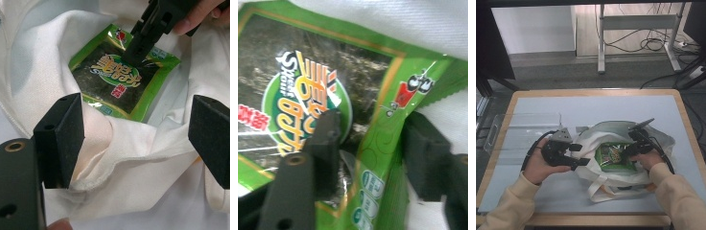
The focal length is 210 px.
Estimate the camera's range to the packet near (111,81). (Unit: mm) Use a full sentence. The depth of the packet near (111,81) is 231 millimetres.
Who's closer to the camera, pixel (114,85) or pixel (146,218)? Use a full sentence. Between pixel (114,85) and pixel (146,218), the one that comes first in depth is pixel (146,218).
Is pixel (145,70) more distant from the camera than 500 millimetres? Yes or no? no
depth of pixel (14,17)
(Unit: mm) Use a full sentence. As far as I can tell, pixel (14,17) is 137 millimetres from the camera.
